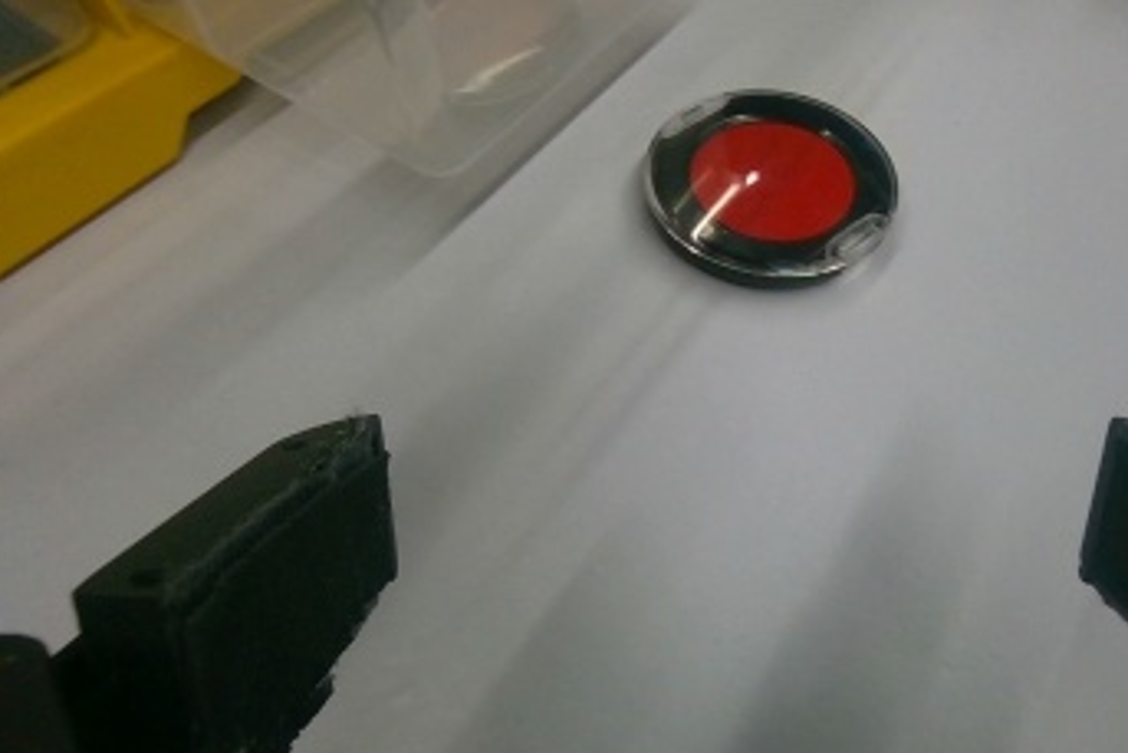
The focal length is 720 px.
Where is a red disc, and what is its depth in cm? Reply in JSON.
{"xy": [767, 172], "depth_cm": 18.0}
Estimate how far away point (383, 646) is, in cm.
12.6
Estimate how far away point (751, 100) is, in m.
0.191
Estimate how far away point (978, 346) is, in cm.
16.4
